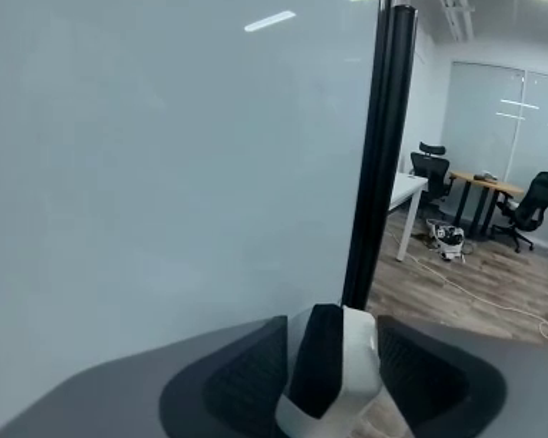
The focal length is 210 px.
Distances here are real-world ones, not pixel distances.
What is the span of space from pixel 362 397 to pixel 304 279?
0.238ft

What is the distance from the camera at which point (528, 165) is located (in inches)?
64.91

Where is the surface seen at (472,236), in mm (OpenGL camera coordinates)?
(2471, -254, -1991)

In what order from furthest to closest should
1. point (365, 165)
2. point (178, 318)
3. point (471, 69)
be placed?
point (471, 69) → point (365, 165) → point (178, 318)

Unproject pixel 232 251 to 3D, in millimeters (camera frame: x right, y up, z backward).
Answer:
(-17, -13, -87)

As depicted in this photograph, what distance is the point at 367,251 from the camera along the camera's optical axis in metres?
0.178

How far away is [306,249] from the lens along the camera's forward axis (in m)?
0.122

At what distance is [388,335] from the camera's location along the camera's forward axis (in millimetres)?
80

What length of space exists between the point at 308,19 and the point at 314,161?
0.209 ft

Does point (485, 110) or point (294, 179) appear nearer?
point (294, 179)

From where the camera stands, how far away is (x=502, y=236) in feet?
6.349

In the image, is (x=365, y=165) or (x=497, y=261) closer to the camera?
(x=365, y=165)

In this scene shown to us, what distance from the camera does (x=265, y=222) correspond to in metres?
0.094

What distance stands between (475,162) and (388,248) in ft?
7.180

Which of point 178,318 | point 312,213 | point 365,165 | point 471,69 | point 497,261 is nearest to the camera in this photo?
point 178,318

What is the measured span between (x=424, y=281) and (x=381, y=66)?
1856 millimetres

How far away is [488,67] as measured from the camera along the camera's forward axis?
1.709m

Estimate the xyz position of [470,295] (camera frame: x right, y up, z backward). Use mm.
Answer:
(1506, -642, -1212)

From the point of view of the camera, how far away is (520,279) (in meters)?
1.211

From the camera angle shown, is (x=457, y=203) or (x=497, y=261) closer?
(x=497, y=261)

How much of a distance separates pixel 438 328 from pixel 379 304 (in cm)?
150.7

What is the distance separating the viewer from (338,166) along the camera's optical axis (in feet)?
0.385

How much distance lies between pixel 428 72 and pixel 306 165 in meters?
3.530
